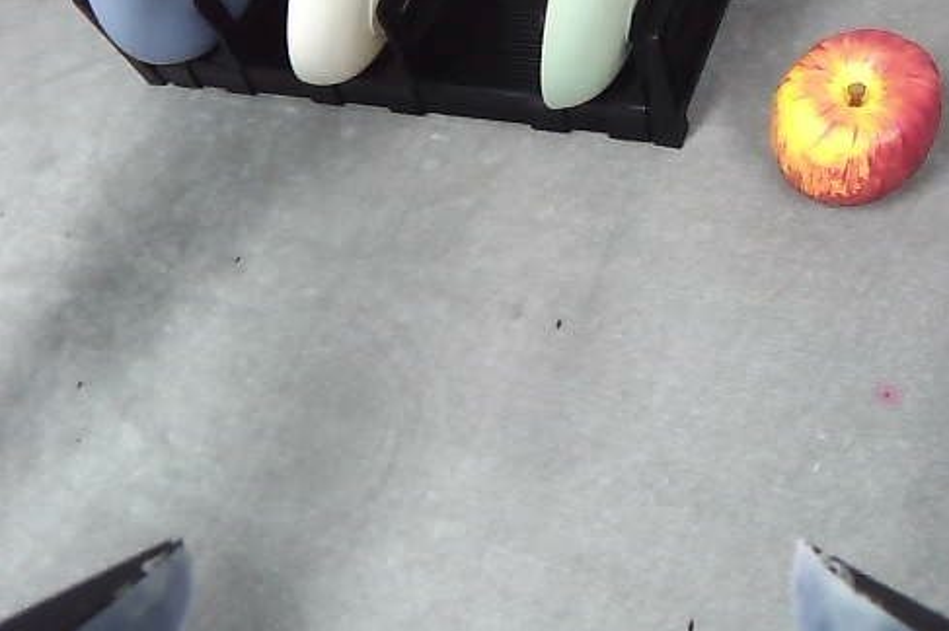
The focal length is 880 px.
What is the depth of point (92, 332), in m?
0.550
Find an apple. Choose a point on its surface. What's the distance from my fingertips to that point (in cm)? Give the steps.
Where the fingertips would meet: at (511, 564), depth ≈ 13.4 cm
Apple: at (854, 115), depth ≈ 37.5 cm
Forward = object depth - fingertip depth = 37.5 - 13.4 = 24.1 cm
Right of the fingertips ≈ 14.5 cm
Down from the fingertips ≈ -14.4 cm
Distance = √(forward² + right² + down²) = √(24.1² + 14.5² + (-14.4)²) = 31.6 cm
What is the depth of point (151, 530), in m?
0.475
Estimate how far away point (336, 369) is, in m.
0.480
